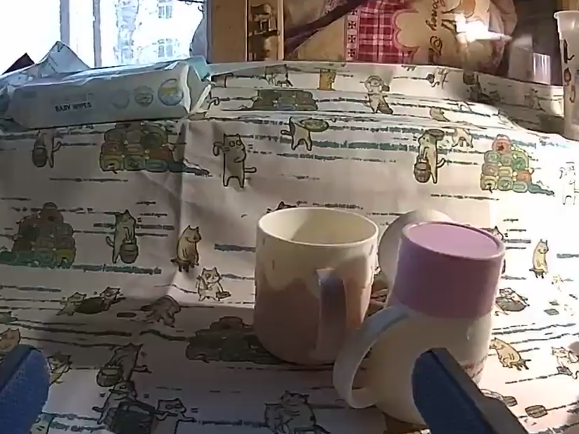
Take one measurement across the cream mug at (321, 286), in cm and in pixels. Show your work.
Real span ≈ 7.5 cm
Edges: (255, 281), (370, 290)
Span in the image = sqrt((370 - 255)^2 + (290 - 281)^2) = 115 px
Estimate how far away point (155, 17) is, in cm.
161.0
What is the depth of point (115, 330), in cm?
32.6
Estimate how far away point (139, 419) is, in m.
0.232
